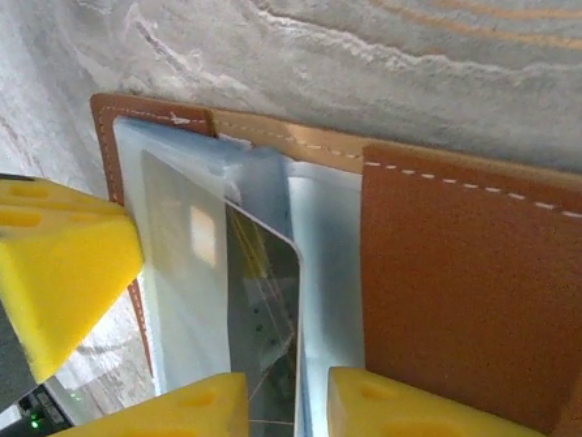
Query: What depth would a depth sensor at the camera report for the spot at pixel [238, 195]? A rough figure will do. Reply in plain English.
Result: Seen from the camera, the spot at pixel [238, 195] lies at a depth of 9 cm.
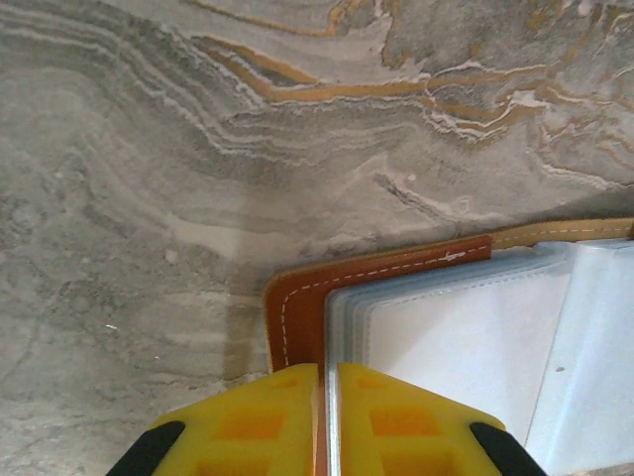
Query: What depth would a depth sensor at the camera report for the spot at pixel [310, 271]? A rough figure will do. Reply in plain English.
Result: Seen from the camera, the spot at pixel [310, 271] lies at a depth of 8 cm.
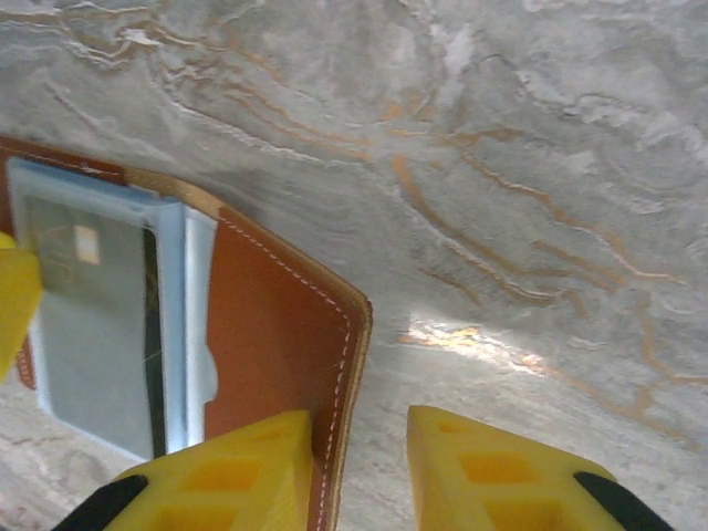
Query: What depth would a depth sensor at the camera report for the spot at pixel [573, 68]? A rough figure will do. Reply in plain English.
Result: Seen from the camera, the spot at pixel [573, 68] lies at a depth of 9 cm.
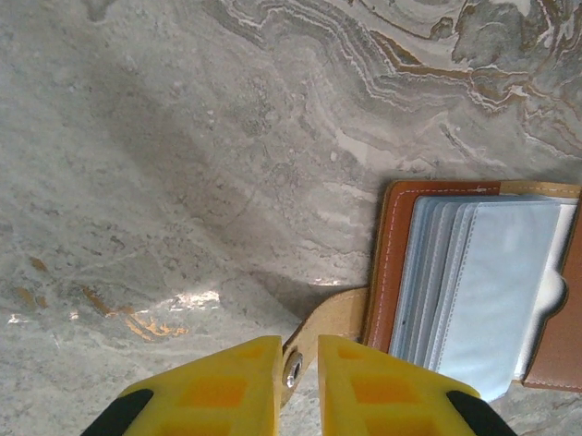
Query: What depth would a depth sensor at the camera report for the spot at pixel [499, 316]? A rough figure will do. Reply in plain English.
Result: Seen from the camera, the spot at pixel [499, 316] lies at a depth of 15 cm.
